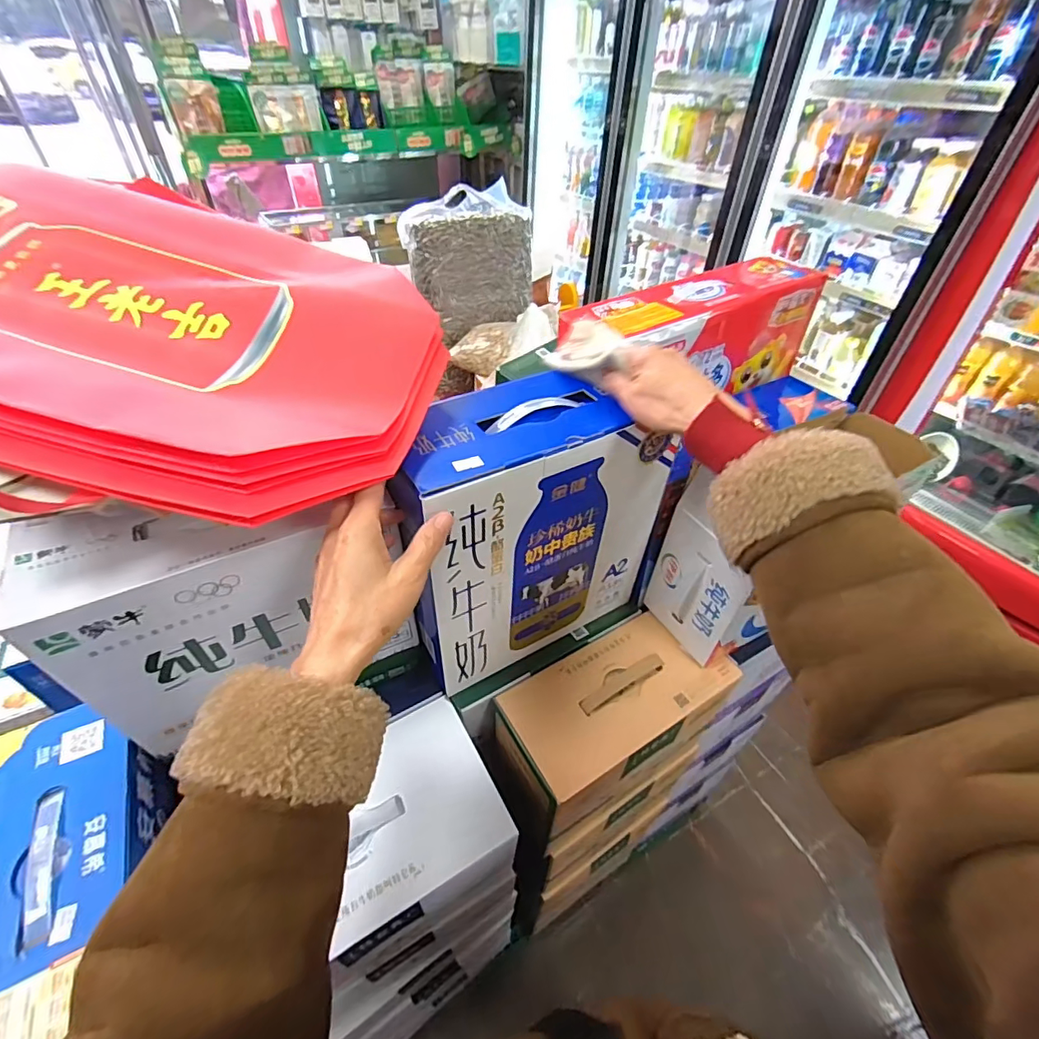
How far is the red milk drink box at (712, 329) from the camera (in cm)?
65.7
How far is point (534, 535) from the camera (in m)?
0.479
